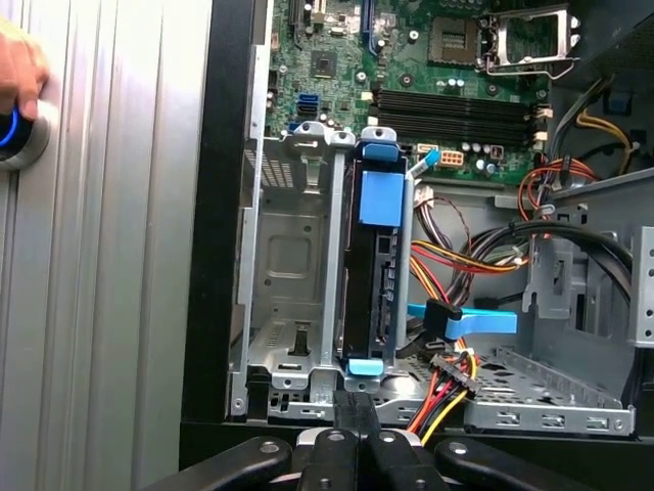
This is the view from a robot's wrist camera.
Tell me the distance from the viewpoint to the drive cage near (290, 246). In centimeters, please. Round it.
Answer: Approximately 35 cm
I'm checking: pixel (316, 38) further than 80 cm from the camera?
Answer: No
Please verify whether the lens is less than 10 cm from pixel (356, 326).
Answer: No
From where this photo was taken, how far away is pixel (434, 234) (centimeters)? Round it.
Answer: Approximately 32 cm
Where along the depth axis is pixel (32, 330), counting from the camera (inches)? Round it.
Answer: Approximately 13 in
